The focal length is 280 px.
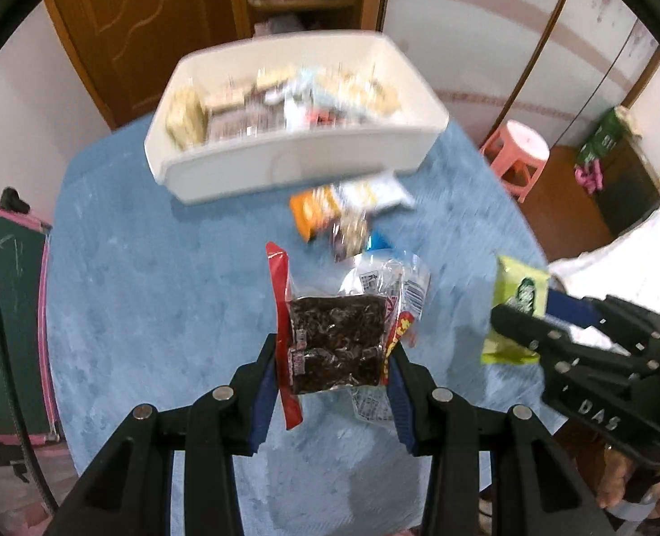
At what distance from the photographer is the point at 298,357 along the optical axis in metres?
0.096

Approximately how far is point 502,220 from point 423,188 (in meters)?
0.112

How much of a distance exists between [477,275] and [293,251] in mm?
194

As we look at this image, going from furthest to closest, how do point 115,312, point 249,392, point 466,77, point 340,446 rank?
1. point 466,77
2. point 115,312
3. point 340,446
4. point 249,392

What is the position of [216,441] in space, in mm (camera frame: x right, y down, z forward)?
(-28, 42, 54)

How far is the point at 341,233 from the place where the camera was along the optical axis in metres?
0.246

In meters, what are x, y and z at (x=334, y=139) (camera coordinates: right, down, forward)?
(0.005, -0.120, 0.239)

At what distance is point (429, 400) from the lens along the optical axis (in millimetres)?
71

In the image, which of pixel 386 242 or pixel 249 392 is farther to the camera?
pixel 386 242

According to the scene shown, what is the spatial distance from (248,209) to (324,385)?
0.231 metres

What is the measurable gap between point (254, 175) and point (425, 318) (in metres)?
0.223

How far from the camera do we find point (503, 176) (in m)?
1.167

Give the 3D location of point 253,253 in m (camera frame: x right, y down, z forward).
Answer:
(-0.075, -0.014, 0.266)

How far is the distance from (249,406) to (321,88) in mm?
358

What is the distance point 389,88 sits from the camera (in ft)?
1.108

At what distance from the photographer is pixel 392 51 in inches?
11.65

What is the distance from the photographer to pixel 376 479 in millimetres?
193

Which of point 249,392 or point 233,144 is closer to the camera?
point 249,392

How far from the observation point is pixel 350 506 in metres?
0.183

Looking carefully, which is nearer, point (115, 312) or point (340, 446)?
point (340, 446)

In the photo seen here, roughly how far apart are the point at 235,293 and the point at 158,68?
1.457m

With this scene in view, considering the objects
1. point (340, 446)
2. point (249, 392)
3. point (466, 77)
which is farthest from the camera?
point (466, 77)

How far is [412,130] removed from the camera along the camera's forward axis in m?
0.239
